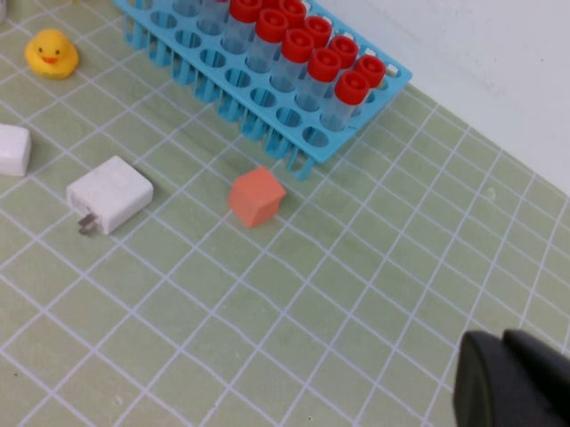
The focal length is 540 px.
What gripper opening do I need for the red cap at (323, 68)? I need it in centimetres. Round it.
Answer:
I'd put it at 3 cm.
What distance separates the test tube at (353, 86) from the camera? I need it in centimetres. Round it.
Answer:
Around 49 cm.
